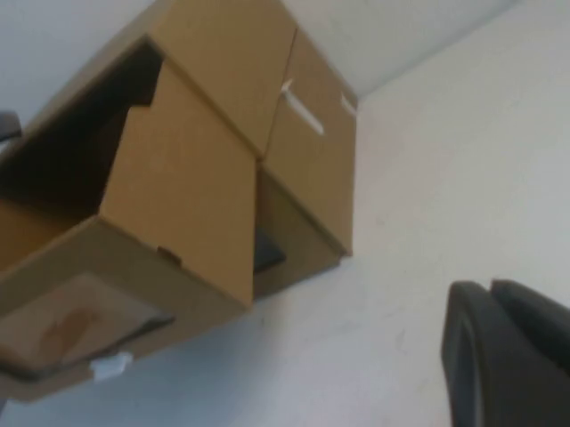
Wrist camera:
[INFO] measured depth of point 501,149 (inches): 19.8
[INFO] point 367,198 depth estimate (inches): 23.3
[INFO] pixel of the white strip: 300,108
